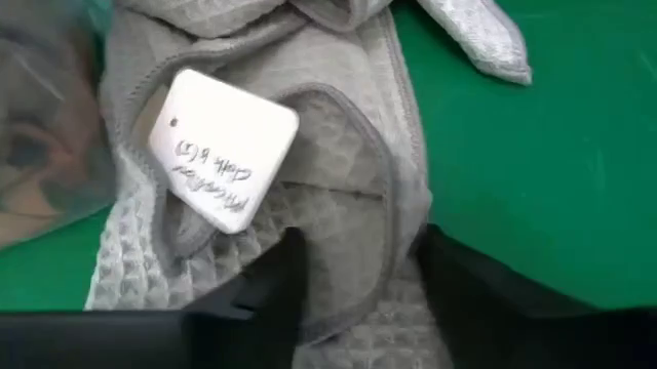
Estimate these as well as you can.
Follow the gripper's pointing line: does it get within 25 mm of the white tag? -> Nope
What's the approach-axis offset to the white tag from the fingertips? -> 7 mm
